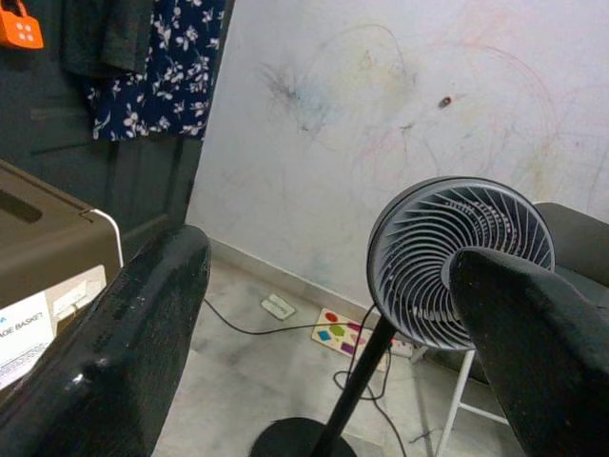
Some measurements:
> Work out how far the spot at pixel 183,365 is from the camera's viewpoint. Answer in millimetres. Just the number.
84
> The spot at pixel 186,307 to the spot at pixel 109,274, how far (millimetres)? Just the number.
286
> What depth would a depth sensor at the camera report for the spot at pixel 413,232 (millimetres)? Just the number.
566
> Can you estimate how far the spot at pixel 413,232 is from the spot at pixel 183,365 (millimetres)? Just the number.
517
